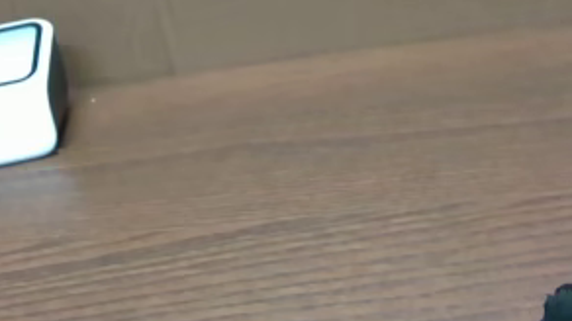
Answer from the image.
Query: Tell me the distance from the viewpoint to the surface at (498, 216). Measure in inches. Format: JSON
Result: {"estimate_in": 15}
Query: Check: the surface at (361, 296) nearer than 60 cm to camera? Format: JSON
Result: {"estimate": true}
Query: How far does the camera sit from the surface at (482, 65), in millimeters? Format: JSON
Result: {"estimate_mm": 562}
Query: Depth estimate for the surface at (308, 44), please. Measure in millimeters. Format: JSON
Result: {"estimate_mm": 628}
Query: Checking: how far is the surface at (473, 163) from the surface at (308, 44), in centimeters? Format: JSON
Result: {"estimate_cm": 24}
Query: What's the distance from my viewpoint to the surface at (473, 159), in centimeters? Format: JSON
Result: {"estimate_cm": 44}
